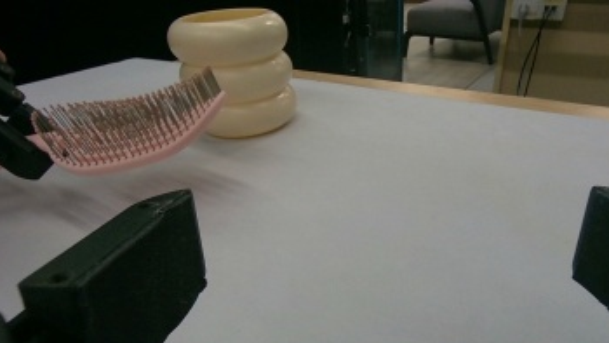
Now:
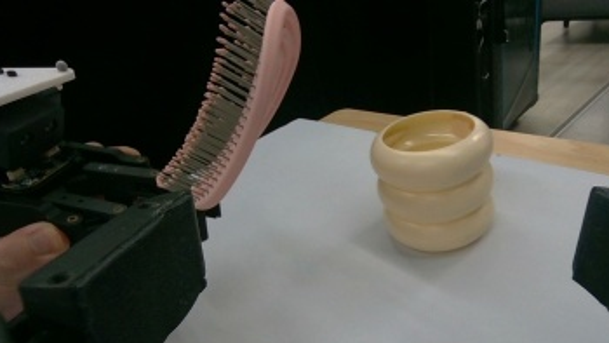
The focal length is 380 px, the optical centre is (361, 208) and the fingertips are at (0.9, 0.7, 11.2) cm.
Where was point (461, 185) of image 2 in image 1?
[257, 63]
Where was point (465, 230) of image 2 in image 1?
[269, 114]
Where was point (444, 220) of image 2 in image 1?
[246, 99]
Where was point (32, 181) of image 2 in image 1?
out of view
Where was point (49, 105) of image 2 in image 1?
out of view
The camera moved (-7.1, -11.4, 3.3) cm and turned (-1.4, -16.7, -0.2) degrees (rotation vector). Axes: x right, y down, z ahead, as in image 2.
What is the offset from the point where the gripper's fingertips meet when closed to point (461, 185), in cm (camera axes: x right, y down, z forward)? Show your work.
In image 1: (257, 63)
Lens distortion: small
Corrected for the turn = (257, 63) rotated by (1.4, 16.7, 0.2) degrees = (370, 57)
Shift in y = 57 - 185 = -128 px
Pixels from centre = 57 - 208 = -151 px
Depth = (focal length * move down - pixels from centre * move ahead) / shift = (380 * (-11.4) - (-151) * 3.3) / (-128) = (-4332 - (-498.3)) / (-128) = -3833.7 / (-128) = 30.0 cm
Right of the camera = (x - centre x) * depth / focal length = (461 - 361) * 30.0 / 380 = 7.9 cm
Down from the camera = (y - centre y) * depth / focal length = (185 - 208) * 30.0 / 380 = -1.8 cm
Offset = (right, down, depth) - fingertips = (7.9, -1.8, 30.0) - (0.9, 0.7, 11.2) = (7.0, -2.5, 18.8) cm
Is that point where the fingertips would close? no
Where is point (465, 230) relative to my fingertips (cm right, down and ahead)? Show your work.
In image 1: (269, 114)
Lens distortion: small
Corrected for the turn = (269, 114) rotated by (1.4, 16.7, 0.2) degrees = (382, 107)
Shift in y = 107 - 230 = -123 px
Pixels from centre = 107 - 208 = -101 px
Depth = (focal length * move down - pixels from centre * move ahead) / shift = (380 * (-11.4) - (-101) * 3.3) / (-123) = (-4332 - (-333.3)) / (-123) = -3998.7 / (-123) = 32.5 cm
Right of the camera = (x - centre x) * depth / focal length = (465 - 361) * 32.5 / 380 = 8.9 cm
Down from the camera = (y - centre y) * depth / focal length = (230 - 208) * 32.5 / 380 = 1.9 cm
Offset = (right, down, depth) - fingertips = (8.9, 1.9, 32.5) - (0.9, 0.7, 11.2) = (8.0, 1.2, 21.3) cm
Is that point where the fingertips would close? no
